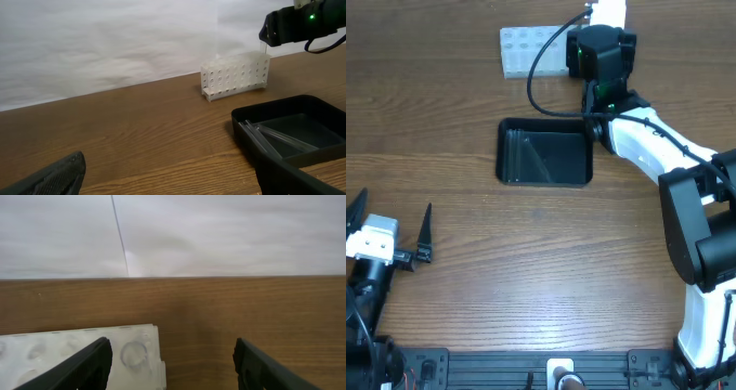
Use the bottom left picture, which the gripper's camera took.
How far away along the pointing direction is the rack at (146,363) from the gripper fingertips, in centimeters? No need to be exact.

About 3 centimeters along the axis.

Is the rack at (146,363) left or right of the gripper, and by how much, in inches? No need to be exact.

Best guess: 1 inch to the left.

